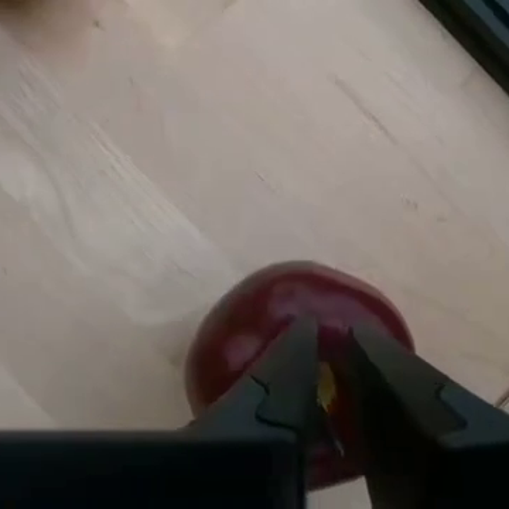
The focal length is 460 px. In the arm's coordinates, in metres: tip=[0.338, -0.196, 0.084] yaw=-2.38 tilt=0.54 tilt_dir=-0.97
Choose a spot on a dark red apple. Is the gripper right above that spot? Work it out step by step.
Dark red apple: pixel (297, 289)
Where the gripper would land: (297, 335)
Offset right in the image ≈ -0.008 m
Offset up in the image ≈ 0.012 m
Image right, in the arm's axes = (cos(yaw), sin(yaw)) = (cos(-2.38), sin(-2.38)) = (-0.724, -0.690)
Image up, in the arm's axes = (-sin(yaw), cos(yaw)) = (0.690, -0.724)
Move = offset right · image right + offset up · image up = -0.008 · (-0.724, -0.690) + 0.012 · (0.690, -0.724) = (0.014, -0.003) m
New position = tip + move = (0.338, -0.196) + (0.014, -0.003) = (0.352, -0.199) m
Distance to move = √(0.014² + (-0.003)²) = 0.014 m
Lined up (within 0.02 m)? 0.014 < 0.02, so yes
